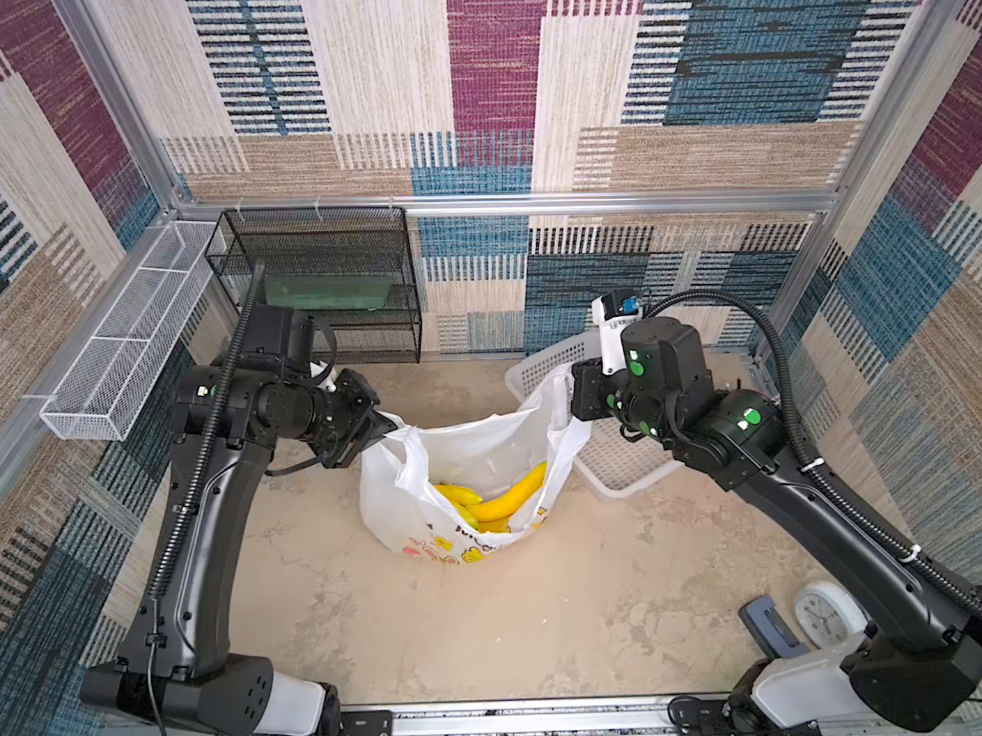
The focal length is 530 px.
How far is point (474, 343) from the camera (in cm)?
124.6
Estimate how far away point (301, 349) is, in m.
0.527
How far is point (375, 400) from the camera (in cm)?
58.1
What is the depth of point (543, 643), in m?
0.840
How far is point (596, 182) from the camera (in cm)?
95.3
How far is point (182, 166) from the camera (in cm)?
91.0
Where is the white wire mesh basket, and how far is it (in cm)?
(99, 397), 71.3 cm
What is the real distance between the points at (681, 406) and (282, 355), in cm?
37.2
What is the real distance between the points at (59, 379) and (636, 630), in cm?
89.0
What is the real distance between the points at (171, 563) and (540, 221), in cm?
85.2
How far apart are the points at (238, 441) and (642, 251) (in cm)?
89.9
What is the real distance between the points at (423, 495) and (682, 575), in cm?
48.9
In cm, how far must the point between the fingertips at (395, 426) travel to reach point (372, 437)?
6.5
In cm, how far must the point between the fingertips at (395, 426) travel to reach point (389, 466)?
7.4
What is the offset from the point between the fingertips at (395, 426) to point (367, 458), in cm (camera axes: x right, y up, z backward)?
-4.7, -4.6, -4.8
